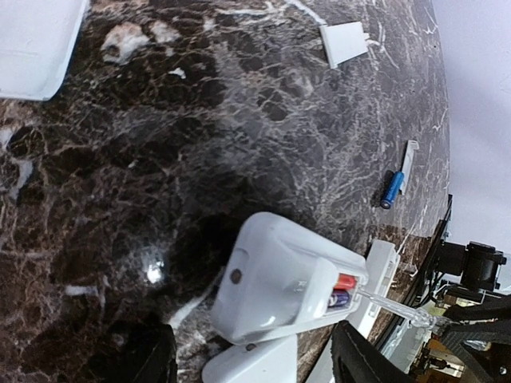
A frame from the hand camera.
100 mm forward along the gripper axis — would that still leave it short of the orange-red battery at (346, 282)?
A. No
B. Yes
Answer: A. No
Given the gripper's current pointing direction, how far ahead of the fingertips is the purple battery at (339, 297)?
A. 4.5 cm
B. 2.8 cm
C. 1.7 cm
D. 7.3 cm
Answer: A. 4.5 cm
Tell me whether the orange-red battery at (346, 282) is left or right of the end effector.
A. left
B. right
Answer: B. right
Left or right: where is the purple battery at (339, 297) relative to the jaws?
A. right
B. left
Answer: A. right
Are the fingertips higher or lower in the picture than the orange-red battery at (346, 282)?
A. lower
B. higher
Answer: A. lower
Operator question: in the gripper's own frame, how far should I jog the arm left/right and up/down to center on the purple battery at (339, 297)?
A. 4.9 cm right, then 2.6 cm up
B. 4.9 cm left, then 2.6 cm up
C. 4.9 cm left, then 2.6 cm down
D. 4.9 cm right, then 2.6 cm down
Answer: D. 4.9 cm right, then 2.6 cm down
